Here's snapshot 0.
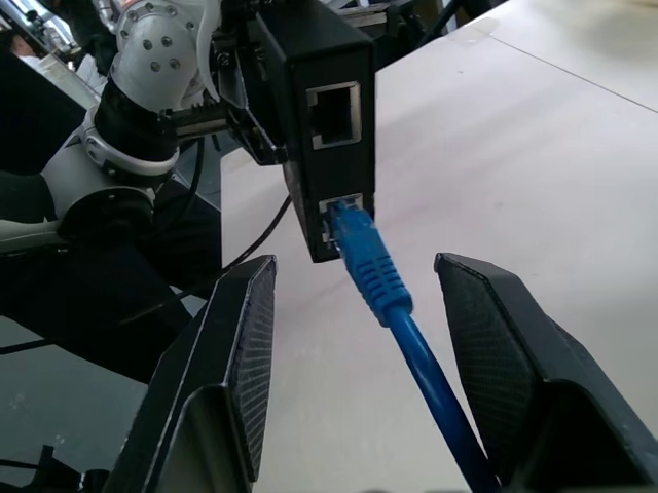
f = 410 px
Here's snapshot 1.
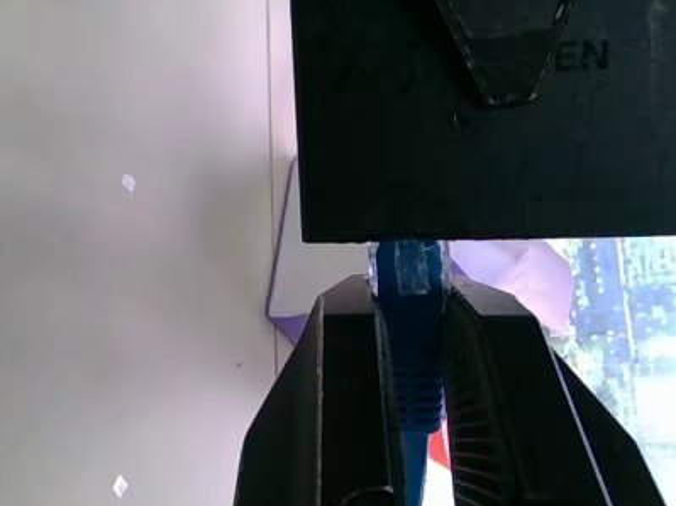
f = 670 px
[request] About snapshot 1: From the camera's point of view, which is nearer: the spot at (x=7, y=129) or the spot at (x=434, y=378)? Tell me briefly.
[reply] Looks like the spot at (x=434, y=378).
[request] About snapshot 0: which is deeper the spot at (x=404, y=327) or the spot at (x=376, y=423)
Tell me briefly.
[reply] I'd go with the spot at (x=376, y=423).
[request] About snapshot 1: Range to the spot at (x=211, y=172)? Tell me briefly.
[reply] Maybe 27.8 centimetres.
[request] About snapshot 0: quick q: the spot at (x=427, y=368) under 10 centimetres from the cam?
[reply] yes
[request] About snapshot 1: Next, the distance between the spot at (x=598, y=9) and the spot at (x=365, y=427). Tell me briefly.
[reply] 5.0 centimetres or so.
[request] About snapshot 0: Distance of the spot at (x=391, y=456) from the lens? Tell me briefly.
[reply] Approximately 21.1 centimetres.
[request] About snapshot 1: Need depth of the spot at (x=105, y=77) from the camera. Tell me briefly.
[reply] Somewhere near 21.9 centimetres.
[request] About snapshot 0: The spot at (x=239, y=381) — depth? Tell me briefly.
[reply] Somewhere near 6.1 centimetres.
